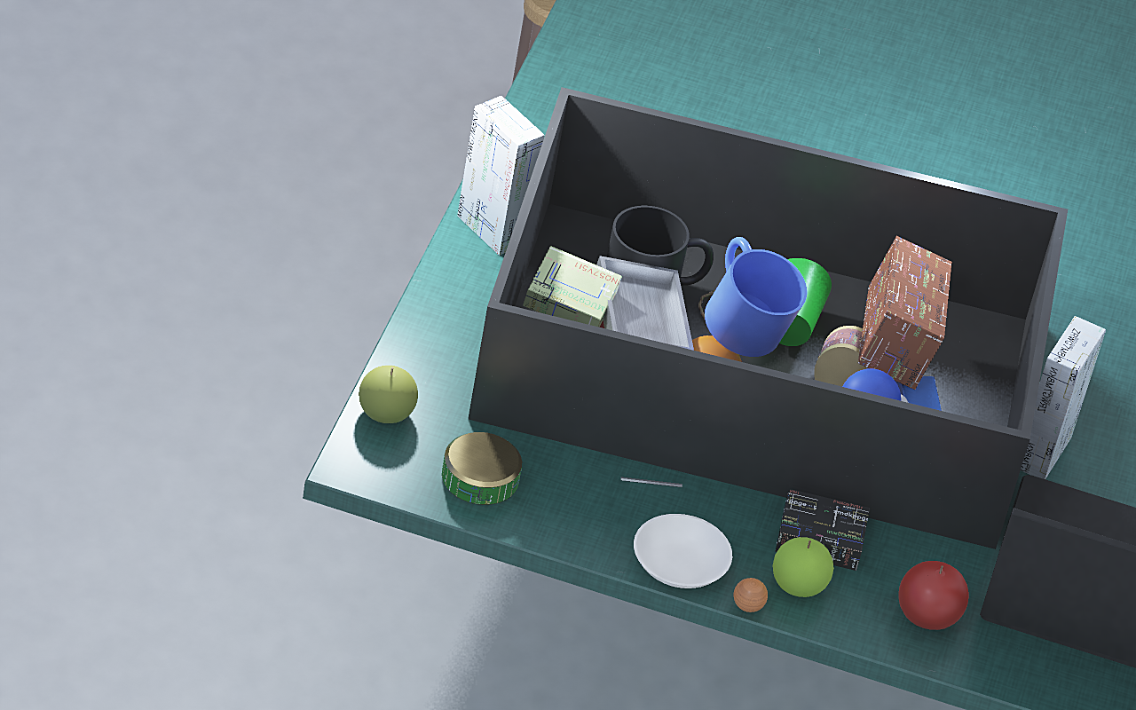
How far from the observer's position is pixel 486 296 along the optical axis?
437.6 centimetres

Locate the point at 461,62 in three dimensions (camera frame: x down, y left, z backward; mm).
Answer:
(-447, 162, -5822)

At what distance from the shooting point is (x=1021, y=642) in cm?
409.1

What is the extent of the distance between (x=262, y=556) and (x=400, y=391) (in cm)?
89.7

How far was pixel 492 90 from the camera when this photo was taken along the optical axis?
5.78 metres

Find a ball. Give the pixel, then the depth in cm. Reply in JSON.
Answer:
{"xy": [750, 595], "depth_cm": 404.2}

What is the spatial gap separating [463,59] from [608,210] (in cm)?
137.6

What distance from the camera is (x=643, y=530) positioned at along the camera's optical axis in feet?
13.46

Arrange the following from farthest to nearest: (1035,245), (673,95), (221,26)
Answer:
(221,26) > (673,95) > (1035,245)

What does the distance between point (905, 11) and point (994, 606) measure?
3.542 feet

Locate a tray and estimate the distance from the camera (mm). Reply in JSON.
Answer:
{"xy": [647, 303], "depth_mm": 4282}

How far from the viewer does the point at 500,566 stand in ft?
16.57

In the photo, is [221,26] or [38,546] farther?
[221,26]

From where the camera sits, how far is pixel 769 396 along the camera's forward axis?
4111 mm

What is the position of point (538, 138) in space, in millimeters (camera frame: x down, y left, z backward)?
(-246, 34, -4335)

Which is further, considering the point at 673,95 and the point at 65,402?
the point at 65,402

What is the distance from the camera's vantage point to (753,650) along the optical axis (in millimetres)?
5004

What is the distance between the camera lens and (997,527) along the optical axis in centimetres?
416.9

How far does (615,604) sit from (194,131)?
1073 millimetres
